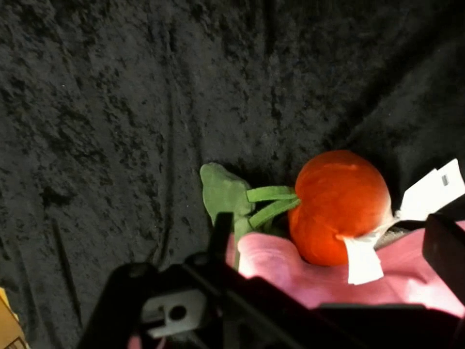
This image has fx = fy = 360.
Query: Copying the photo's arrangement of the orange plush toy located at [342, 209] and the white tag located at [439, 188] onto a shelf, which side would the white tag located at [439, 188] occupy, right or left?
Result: Right.
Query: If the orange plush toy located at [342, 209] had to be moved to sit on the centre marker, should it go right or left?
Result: Left.
